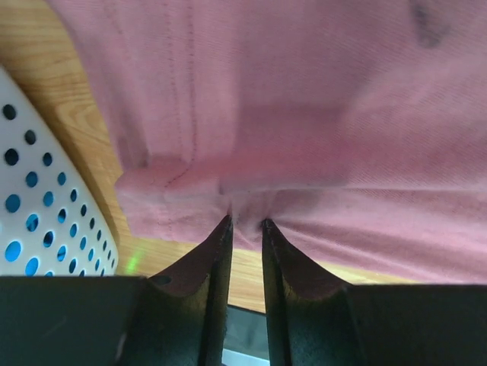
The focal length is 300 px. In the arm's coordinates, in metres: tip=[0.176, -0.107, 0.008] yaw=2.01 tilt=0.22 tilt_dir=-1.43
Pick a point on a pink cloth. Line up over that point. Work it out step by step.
Pink cloth: at (329, 118)
Going straight down, the gripper lands at: (248, 220)
Offset right in the picture: about 0.028 m
Offset up in the picture: about 0.062 m
Picture right, in the arm's axes = (cos(yaw), sin(yaw)) = (cos(2.01), sin(2.01)) = (-0.425, 0.905)
Picture up, in the arm's axes = (-sin(yaw), cos(yaw)) = (-0.905, -0.425)
Move = offset right * picture right + offset up * picture up = 0.028 * (-0.425, 0.905) + 0.062 * (-0.905, -0.425) = (-0.068, -0.001) m
Goal = tip + move = (0.176, -0.107) + (-0.068, -0.001) = (0.108, -0.108) m
Length of the move = sqrt((-0.068)^2 + (-0.001)^2) = 0.068 m
Lined up before moving (within 0.02 m)? 0.068 >= 0.02, so no
